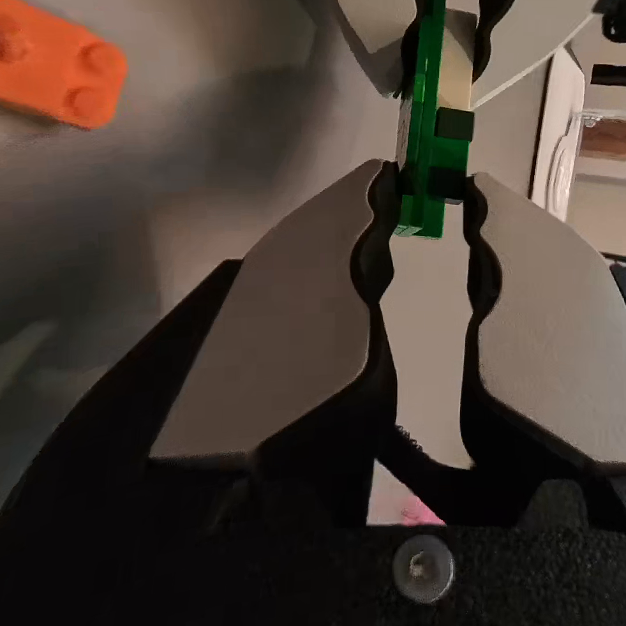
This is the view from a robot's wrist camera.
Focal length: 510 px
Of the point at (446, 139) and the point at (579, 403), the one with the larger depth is the point at (446, 139).
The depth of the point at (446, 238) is 10.6 in.
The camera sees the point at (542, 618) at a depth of 1.9 in.
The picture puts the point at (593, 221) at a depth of 133.7 in.
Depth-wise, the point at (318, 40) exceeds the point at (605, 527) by 3.4 in.
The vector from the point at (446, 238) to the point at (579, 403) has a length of 8.4 in.
